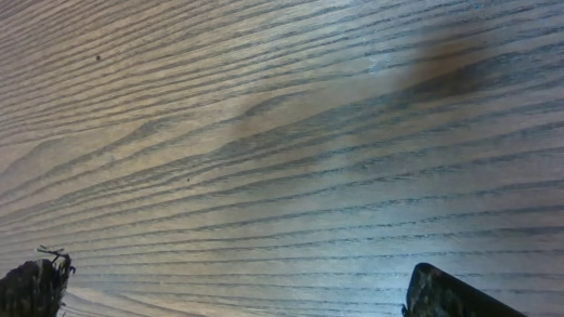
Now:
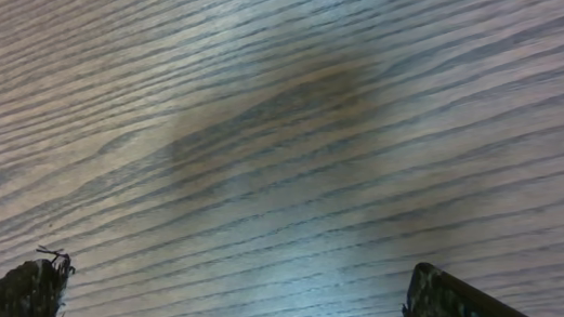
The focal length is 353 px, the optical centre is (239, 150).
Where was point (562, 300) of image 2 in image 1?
out of view
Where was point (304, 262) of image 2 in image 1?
[460, 258]
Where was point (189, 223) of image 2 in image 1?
[331, 197]
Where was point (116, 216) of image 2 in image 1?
[254, 180]
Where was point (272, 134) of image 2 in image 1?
[449, 111]
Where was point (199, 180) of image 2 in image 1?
[351, 153]
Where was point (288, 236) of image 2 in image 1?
[446, 227]
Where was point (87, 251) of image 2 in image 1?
[219, 209]
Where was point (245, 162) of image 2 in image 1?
[408, 140]
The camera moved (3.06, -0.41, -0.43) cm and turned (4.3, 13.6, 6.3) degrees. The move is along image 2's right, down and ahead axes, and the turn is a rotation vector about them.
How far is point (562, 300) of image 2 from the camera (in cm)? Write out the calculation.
In image 1: out of view, so can't triangulate
Depth ≈ 14.7 cm
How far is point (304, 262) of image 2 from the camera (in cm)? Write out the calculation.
In image 1: (460, 258)
Lens distortion: small
Without the rotation = (460, 258) rotated by (-4.3, -13.6, -6.3) degrees = (371, 255)
Shift in x = 371 - 304 = 67 px
Pixels from centre = 371 - 239 = 132 px
Depth = (focal length · move right - pixels from centre · move ahead) / shift = (353 · 3.06 - 132 · (-0.43)) / 67 = (1080.18 - (-56.76)) / 67 = 1136.94 / 67 = 17.0 cm
